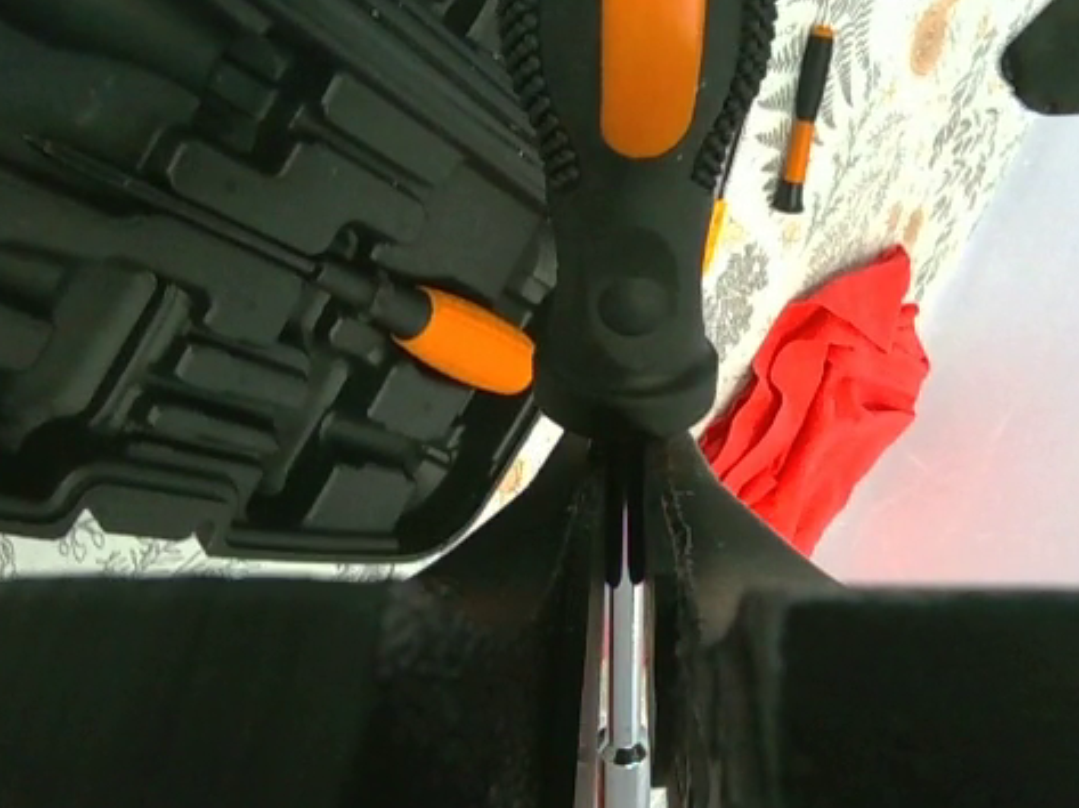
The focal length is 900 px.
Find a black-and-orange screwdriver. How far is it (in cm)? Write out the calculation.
Location: (623, 26)
Endpoints: (518, 94), (753, 94)
Apparent size = 753 - 518 = 235 px
Physical size ≈ 2.4 cm
Depth = focal length * physical size / apparent size = 900 * 2.4 / 235 = 9.2 cm
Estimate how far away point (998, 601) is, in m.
0.033
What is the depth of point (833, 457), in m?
0.597
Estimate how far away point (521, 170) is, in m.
0.292
